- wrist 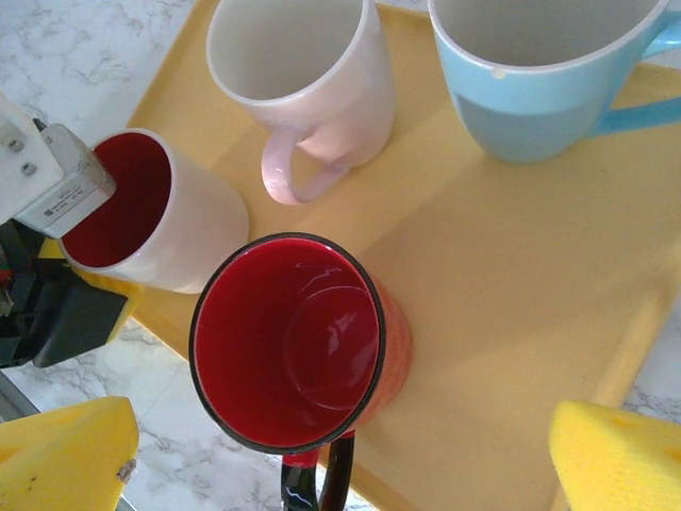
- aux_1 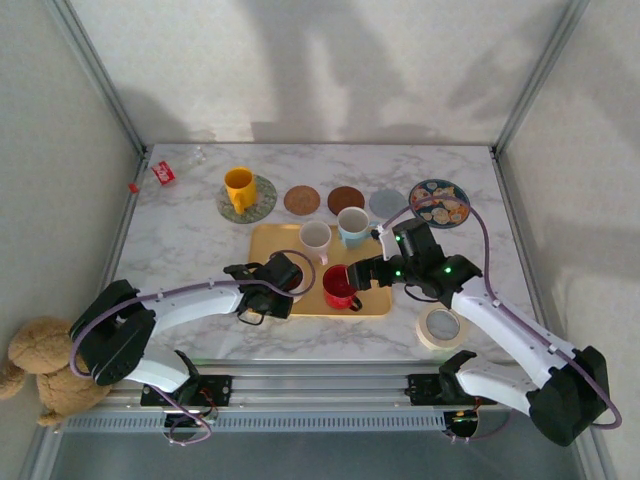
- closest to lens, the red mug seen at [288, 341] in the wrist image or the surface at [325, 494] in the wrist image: surface at [325, 494] in the wrist image
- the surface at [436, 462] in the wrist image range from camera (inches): 8.5
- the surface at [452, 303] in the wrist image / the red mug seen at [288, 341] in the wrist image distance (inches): 3.9
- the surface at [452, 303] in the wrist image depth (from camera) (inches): 9.2
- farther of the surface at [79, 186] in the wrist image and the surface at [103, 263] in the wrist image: surface at [103, 263] in the wrist image
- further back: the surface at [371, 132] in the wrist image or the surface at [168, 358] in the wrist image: surface at [168, 358] in the wrist image
